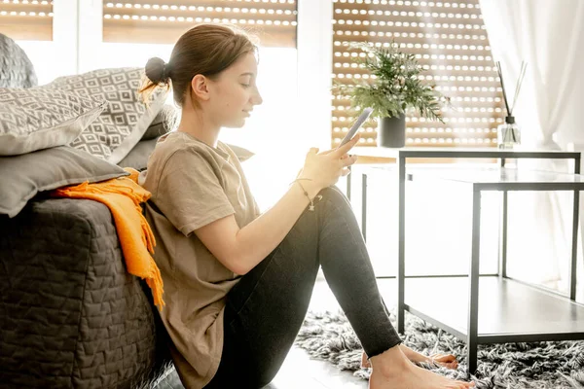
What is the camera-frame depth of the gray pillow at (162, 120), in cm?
328.2
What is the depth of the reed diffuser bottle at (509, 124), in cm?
381.4
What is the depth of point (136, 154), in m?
3.199
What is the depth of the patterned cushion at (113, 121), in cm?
317.5
